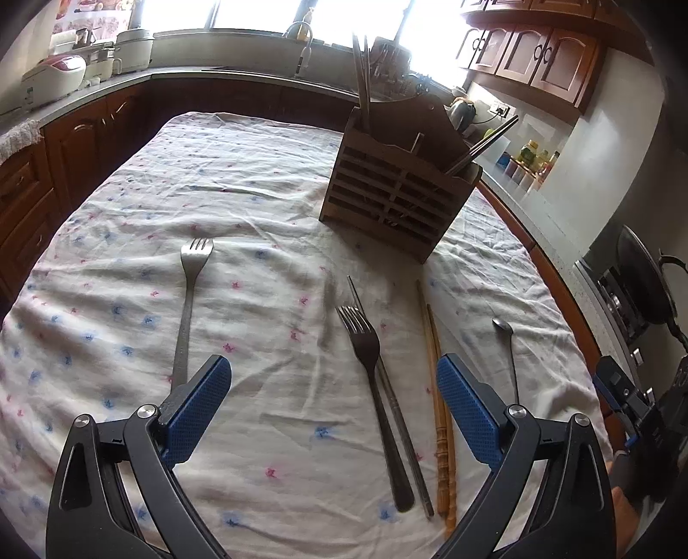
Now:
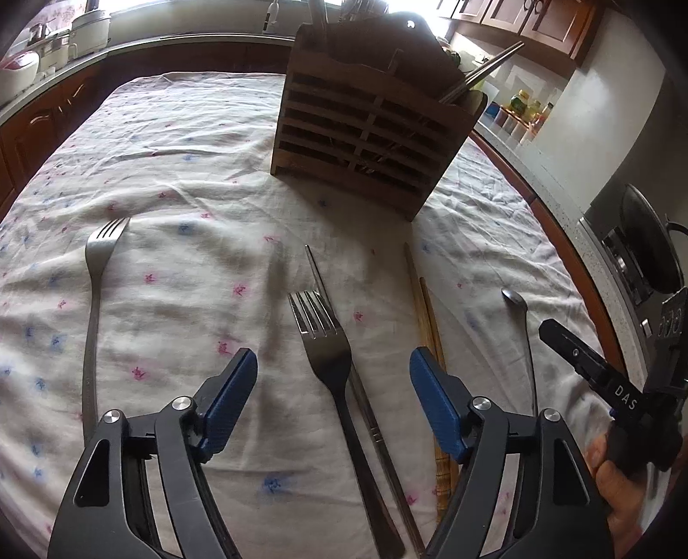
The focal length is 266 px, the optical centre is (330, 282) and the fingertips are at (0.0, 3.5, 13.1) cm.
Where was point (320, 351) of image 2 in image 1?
[361, 344]
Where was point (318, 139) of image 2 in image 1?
[358, 198]
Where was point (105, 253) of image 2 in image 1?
[199, 263]
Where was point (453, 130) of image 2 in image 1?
[457, 196]
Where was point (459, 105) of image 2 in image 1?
[462, 176]
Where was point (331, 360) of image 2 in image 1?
[368, 351]
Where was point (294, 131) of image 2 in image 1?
[341, 190]
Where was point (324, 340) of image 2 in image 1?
[364, 338]
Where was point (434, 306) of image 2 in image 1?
[437, 325]
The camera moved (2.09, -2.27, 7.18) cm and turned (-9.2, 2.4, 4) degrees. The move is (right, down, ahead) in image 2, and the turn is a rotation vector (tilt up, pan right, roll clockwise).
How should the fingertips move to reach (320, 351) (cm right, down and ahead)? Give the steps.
In image 1: (361, 344)
Lens distortion: small
Without the rotation = (361, 344) rotated by (9.2, -2.4, -4) degrees = (352, 298)
Disparity in y = 298 - 351 = -53 px
Pixels from centre = 298 - 282 = 16 px
Depth = (focal length * move down - pixels from centre * move ahead) / disparity = (266 * (-2.27) - 16 * 7.18) / (-53) = (-603.82 - 114.88) / (-53) = -718.7 / (-53) = 13.6 cm
Right of the camera = (x - centre x) * depth / focal length = (320 - 330) * 13.6 / 266 = -0.5 cm
Down from the camera = (y - centre y) * depth / focal length = (351 - 282) * 13.6 / 266 = 3.5 cm
From the fingertips = (right, down, depth) - fingertips = (-0.5, 3.5, 13.6) - (0.0, 3.5, 13.1) = (-0.5, 0.0, 0.5) cm
Between the fingers? maybe
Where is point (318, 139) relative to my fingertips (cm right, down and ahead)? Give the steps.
In image 1: (358, 198)
Lens distortion: too large to triangulate
Depth by eye ~ 19.3 cm
Right of the camera ~ -1.0 cm
Down from the camera ~ -11.5 cm
From the fingertips = (right, down, depth) - fingertips = (-1.0, -11.5, 19.3) - (0.0, 3.5, 13.1) = (-1.0, -15.0, 6.2) cm
Between the fingers? no
